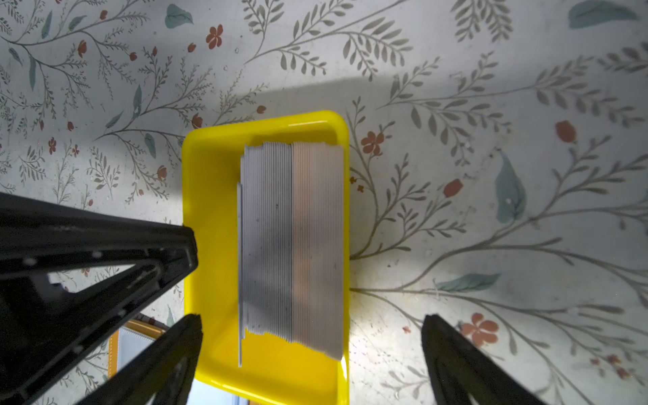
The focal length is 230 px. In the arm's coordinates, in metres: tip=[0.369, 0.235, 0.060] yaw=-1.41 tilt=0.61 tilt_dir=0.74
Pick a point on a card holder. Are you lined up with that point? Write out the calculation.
Card holder: at (114, 350)
Going straight down, the gripper lands at: (313, 323)
Gap right in the image ≈ -0.202 m
Gap up in the image ≈ -0.073 m
Image right, in the arm's axes = (cos(yaw), sin(yaw)) = (cos(-1.41), sin(-1.41)) = (0.160, -0.987)
Image up, in the arm's axes = (-sin(yaw), cos(yaw)) = (0.987, 0.160)
Move = gap right · image right + gap up · image up = -0.202 · (0.160, -0.987) + (-0.073) · (0.987, 0.160) = (-0.104, 0.188) m
New position = tip + move = (0.369, 0.235) + (-0.104, 0.188) = (0.265, 0.423) m
Length of the move = √((-0.104)² + 0.188²) = 0.215 m
Lined up (within 0.02 m)? 0.215 ≥ 0.02, so no
